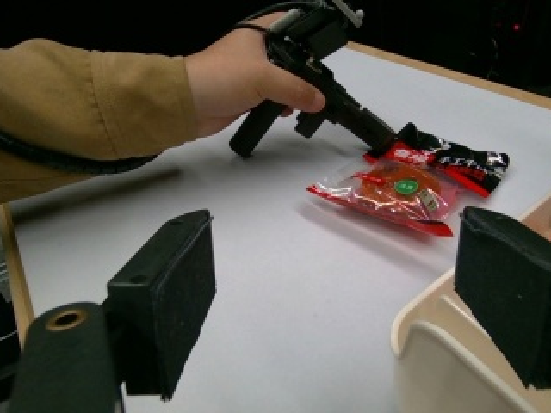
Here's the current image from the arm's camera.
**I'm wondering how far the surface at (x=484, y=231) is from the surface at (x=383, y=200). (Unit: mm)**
198 mm

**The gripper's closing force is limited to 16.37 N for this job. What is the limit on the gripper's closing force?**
16.37 N

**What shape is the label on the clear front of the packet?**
Round

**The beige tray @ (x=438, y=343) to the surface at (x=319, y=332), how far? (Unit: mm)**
112 mm

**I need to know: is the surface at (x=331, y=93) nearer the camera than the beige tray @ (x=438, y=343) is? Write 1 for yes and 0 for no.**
0

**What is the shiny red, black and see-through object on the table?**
It is a plastic food or snack packet.

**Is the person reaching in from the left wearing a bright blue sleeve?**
No, the sleeve is tan.

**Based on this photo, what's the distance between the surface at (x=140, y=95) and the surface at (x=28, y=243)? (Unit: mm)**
151 mm

